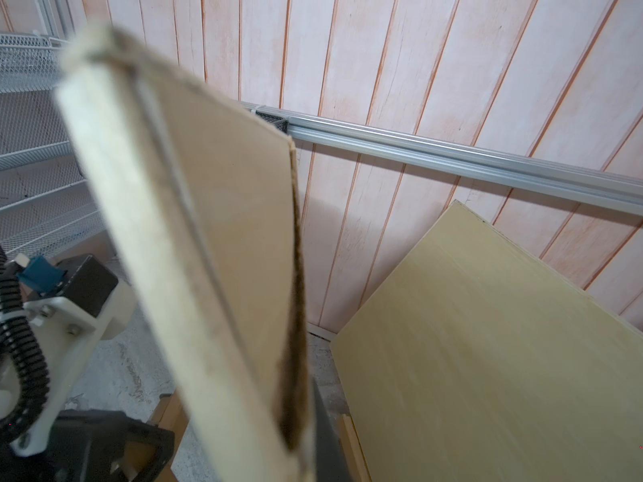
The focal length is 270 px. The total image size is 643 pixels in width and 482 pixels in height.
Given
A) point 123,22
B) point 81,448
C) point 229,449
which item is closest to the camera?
point 229,449

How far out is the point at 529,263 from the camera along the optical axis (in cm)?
29.5

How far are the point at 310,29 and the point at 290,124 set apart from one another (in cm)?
11.9

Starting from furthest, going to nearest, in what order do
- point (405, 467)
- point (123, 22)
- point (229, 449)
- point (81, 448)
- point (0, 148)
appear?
1. point (123, 22)
2. point (0, 148)
3. point (405, 467)
4. point (81, 448)
5. point (229, 449)

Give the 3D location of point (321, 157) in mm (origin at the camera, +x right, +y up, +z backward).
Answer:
(-3, 131, -453)

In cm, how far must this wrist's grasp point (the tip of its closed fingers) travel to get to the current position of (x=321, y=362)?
46.2

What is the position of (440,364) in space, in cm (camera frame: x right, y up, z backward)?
(13.5, -13.3, -33.2)

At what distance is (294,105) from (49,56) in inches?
16.43

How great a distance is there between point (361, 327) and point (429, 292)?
0.128 meters

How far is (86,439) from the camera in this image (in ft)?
0.376

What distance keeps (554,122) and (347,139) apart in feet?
0.799

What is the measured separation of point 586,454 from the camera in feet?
0.747

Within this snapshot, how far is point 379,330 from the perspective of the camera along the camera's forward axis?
1.368 ft

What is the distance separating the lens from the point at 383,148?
38.5 cm

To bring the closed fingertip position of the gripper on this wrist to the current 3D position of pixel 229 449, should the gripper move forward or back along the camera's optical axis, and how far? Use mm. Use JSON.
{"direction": "back", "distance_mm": 33}

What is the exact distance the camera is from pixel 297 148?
45.8cm

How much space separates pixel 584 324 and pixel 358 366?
267mm

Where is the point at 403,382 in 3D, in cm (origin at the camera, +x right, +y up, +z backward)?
(10.2, -16.9, -36.2)

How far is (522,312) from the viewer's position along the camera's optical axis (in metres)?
0.286

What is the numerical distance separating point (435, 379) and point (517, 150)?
0.289 metres

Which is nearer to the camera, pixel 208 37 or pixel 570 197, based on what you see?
pixel 570 197

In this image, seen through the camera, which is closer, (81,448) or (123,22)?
(81,448)

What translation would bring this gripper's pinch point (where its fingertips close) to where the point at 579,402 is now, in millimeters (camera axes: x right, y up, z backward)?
(210, -68, -144)

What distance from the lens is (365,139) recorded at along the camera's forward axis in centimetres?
38.9

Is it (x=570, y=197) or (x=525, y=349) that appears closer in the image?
(x=525, y=349)

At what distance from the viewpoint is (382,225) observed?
1.563ft

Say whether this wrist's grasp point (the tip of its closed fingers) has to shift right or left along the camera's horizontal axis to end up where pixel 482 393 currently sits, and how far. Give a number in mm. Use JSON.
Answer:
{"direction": "right", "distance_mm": 168}
